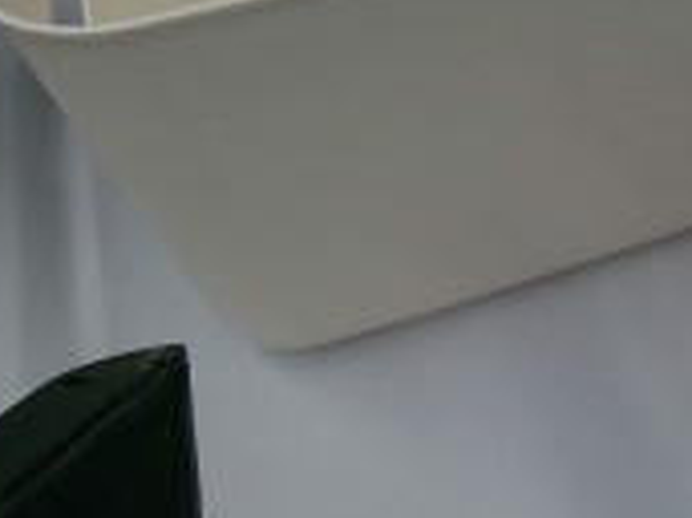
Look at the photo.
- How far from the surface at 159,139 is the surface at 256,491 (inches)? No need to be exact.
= 5
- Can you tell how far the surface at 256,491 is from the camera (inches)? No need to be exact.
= 11
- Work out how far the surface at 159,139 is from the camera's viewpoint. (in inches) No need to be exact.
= 9
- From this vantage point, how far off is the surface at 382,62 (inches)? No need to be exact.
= 8
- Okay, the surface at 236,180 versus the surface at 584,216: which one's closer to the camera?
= surface at 236,180
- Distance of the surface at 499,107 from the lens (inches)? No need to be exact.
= 9
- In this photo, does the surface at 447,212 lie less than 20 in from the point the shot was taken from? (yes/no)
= Yes
